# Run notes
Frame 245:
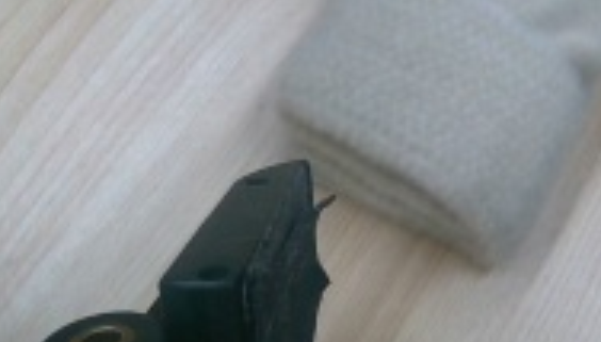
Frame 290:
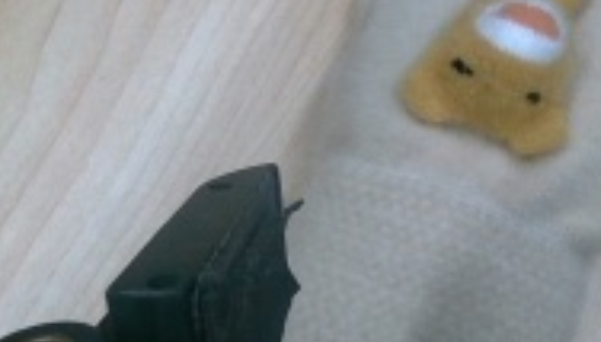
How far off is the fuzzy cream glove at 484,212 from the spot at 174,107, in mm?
104 mm
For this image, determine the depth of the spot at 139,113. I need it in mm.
219 mm
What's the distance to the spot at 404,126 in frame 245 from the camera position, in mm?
171 mm
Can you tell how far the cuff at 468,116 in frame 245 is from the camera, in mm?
171 mm
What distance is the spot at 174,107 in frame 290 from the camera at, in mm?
219 mm
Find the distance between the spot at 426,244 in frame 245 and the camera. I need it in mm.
199 mm
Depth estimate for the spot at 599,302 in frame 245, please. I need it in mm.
191 mm
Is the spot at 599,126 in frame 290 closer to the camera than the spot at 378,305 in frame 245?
Yes
